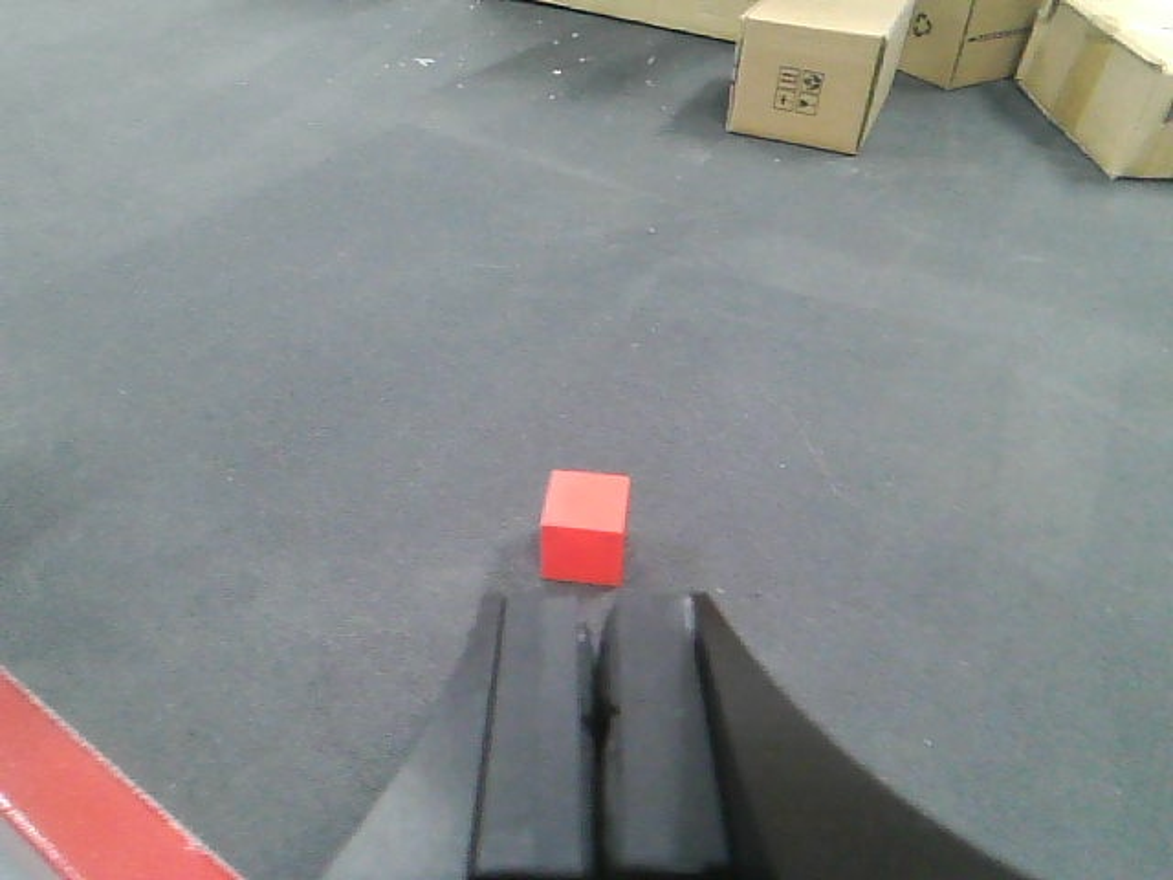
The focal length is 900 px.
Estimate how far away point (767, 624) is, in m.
0.378
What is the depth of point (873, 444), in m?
0.470
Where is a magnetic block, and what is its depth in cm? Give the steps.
Pixel: (583, 514)
Endpoints: (579, 581), (588, 472)
Size in pixels = √((588 - 579)² + (581 - 472)²) = 109 px
Actual size ≈ 4.7 cm
Depth = focal length · actual size / size in pixels = 900 · 4.7 / 109 = 38.8 cm
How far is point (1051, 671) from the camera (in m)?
0.364
